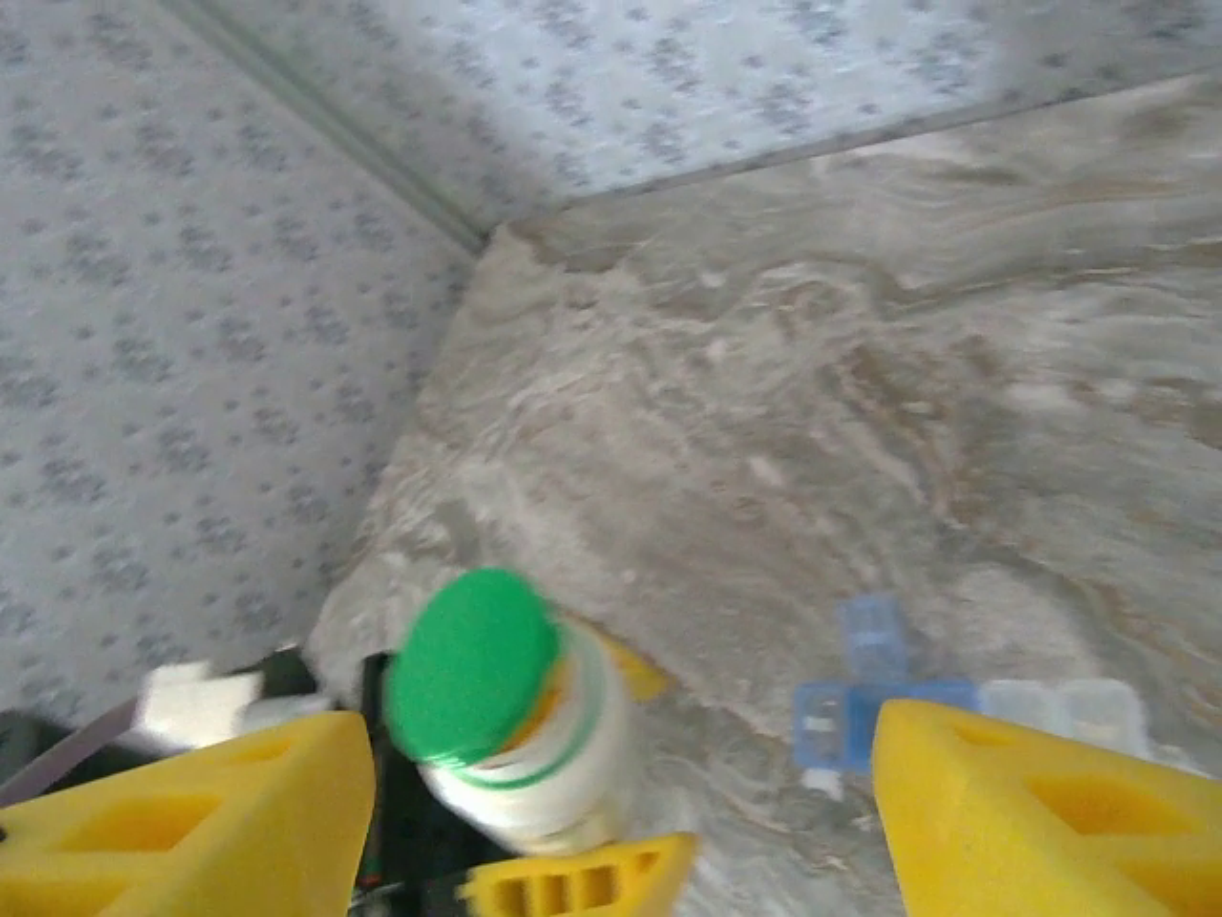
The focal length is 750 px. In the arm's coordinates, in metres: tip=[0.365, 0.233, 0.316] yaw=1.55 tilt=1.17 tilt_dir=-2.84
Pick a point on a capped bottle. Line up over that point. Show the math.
Capped bottle: at (545, 755)
Going straight down, the gripper lands at: (1090, 900)
Gap right in the image: about -0.050 m
Gap up in the image: about 0.014 m
Image right, in the arm's axes = (cos(yaw), sin(yaw)) = (cos(1.55), sin(1.55)) = (0.021, 1.000)
Image up, in the arm's axes = (-sin(yaw), cos(yaw)) = (-1.000, 0.021)
Move = gap right * image right + gap up * image up = -0.050 * (0.021, 1.000) + 0.014 * (-1.000, 0.021) = (-0.015, -0.050) m
Target = tip + move = (0.365, 0.233) + (-0.015, -0.050) = (0.350, 0.183) m
Distance to move = sqrt((-0.015)^2 + (-0.050)^2) = 0.052 m
Already lined up (within 0.02 m)? 0.052 >= 0.02, so no
